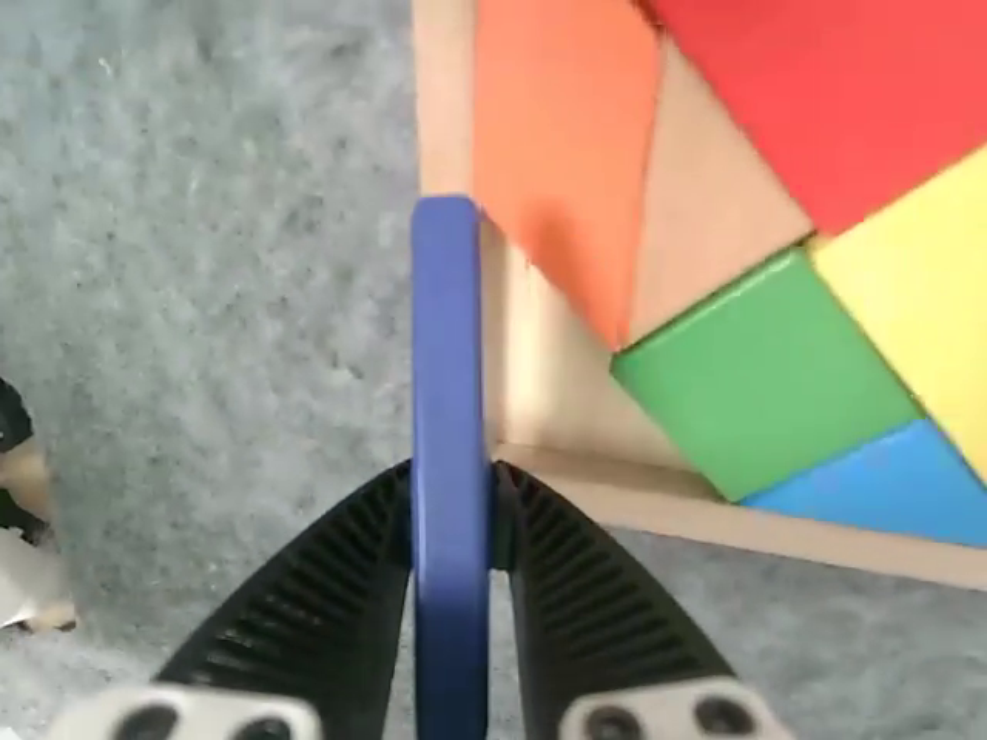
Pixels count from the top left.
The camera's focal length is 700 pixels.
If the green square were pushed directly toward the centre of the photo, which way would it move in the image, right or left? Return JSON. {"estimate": "left"}
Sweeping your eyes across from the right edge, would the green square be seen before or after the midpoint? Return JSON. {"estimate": "before"}
